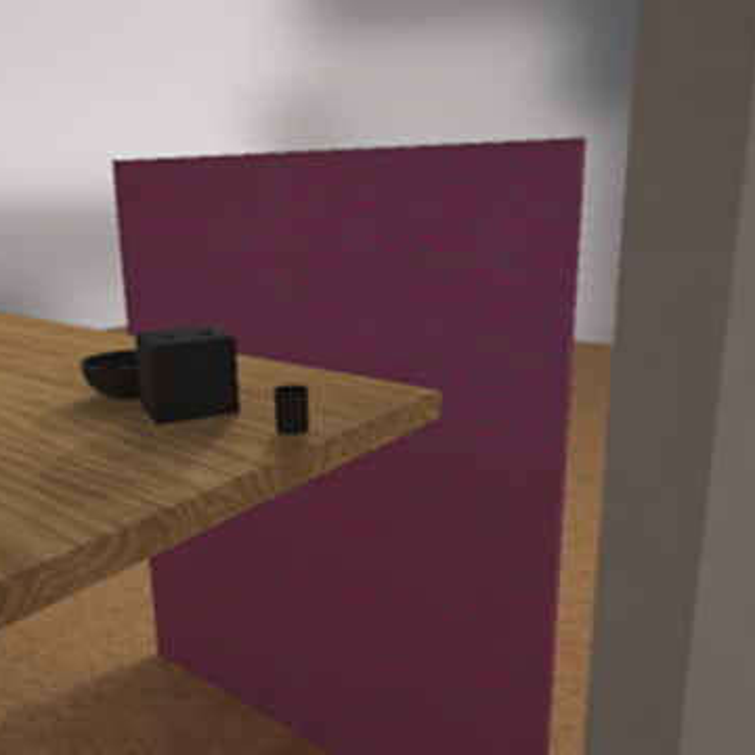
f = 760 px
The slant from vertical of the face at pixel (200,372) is 0°.
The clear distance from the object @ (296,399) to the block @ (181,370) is 61 millimetres.
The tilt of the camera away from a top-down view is 75°.
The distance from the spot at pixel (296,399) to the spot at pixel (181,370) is 117 millimetres.
